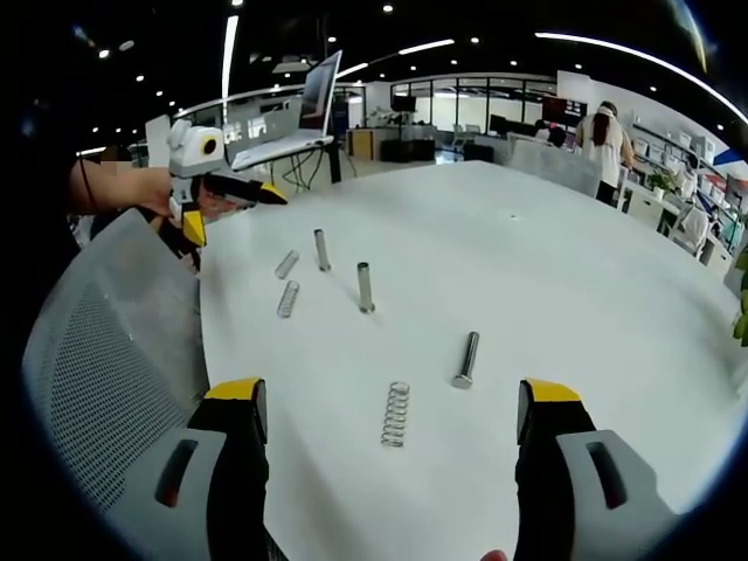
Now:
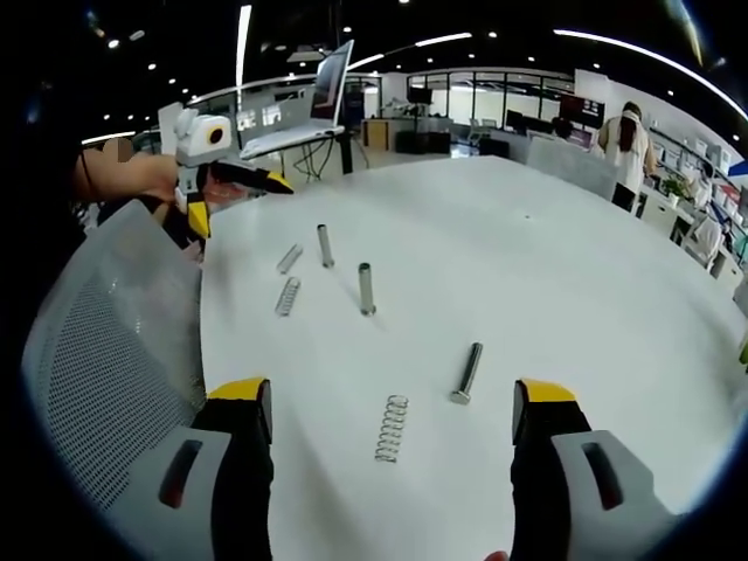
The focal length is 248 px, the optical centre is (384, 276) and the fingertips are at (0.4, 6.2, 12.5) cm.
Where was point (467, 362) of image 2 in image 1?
[465, 349]
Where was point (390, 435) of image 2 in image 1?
[395, 420]
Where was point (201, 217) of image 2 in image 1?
[197, 226]
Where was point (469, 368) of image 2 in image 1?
[468, 355]
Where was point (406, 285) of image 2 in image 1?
[401, 284]
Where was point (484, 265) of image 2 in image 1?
[475, 263]
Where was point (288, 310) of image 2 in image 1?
[288, 312]
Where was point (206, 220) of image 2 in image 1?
[201, 228]
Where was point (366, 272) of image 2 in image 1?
[365, 271]
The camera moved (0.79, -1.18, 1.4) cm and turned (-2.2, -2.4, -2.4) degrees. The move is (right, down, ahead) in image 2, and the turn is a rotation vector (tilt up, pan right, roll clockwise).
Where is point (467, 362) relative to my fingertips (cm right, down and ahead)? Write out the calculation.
Same point in image 1: (465, 349)
Lens distortion: small
With the camera's turn undone = (465, 349) rotated by (2.2, 2.4, 2.4) degrees = (473, 343)
Disparity in y = 343 - 362 = -19 px
Pixels from centre = 343 - 276 = 67 px
Depth = (focal length * move down - pixels from centre * move ahead) / disparity = (248 * (-1.18) - 67 * 1.4) / (-19) = (-292.64 - 93.8) / (-19) = -386.44 / (-19) = 20.3 cm
Right of the camera ≈ 7.4 cm
Down from the camera ≈ 7.8 cm
Offset = (right, down, depth) - fingertips = (7.4, 7.8, 20.3) - (0.4, 6.2, 12.5) = (7.0, 1.6, 7.8) cm
Between the fingers? no
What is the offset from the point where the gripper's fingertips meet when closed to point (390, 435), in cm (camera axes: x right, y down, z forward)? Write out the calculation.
Same point in image 1: (395, 420)
Lens distortion: too large to triangulate
Depth ≈ 15.6 cm
Right of the camera ≈ 0.4 cm
Down from the camera ≈ 11.8 cm
Offset = (right, down, depth) - fingertips = (0.4, 11.8, 15.6) - (0.4, 6.2, 12.5) = (0.0, 5.6, 3.1) cm
Between the fingers? no
